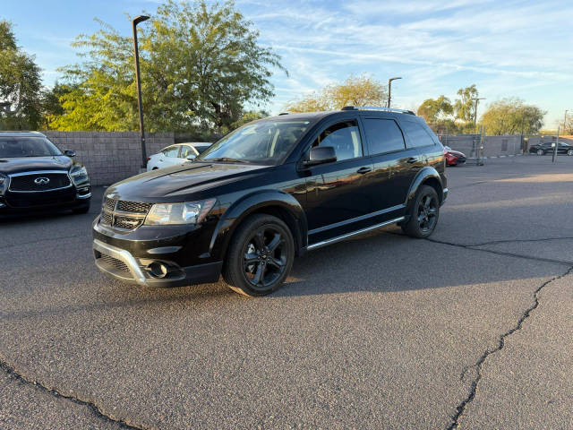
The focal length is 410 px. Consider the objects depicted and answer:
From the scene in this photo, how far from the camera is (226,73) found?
19.1 m

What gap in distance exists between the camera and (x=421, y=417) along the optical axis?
2.22 m

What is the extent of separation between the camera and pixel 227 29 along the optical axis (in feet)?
63.6

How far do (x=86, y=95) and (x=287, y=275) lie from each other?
20.1 metres

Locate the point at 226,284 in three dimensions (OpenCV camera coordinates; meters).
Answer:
(-0.61, 0.70, 4.15)

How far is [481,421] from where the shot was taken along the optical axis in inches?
86.4

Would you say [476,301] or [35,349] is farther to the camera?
[476,301]

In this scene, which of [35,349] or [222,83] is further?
[222,83]

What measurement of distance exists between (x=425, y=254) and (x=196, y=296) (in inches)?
118

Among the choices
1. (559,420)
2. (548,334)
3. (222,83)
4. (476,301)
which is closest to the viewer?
(559,420)

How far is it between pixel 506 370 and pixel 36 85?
117 ft

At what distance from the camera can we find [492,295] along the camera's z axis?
3.92 meters

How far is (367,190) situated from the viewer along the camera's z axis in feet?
16.0

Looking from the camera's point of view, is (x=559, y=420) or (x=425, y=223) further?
(x=425, y=223)

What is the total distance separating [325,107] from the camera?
132ft

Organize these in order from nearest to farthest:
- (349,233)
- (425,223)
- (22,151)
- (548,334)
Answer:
(548,334) < (349,233) < (425,223) < (22,151)

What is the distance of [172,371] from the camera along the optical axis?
2686mm

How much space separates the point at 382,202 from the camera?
517 cm

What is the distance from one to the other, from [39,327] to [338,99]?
38.6 meters

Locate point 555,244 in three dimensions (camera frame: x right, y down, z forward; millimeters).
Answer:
(3809, 412, 5801)

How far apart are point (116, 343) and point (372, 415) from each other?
1.91 meters

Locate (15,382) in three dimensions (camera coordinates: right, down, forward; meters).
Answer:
(-1.69, 1.05, 2.56)

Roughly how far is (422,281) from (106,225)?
3204 millimetres
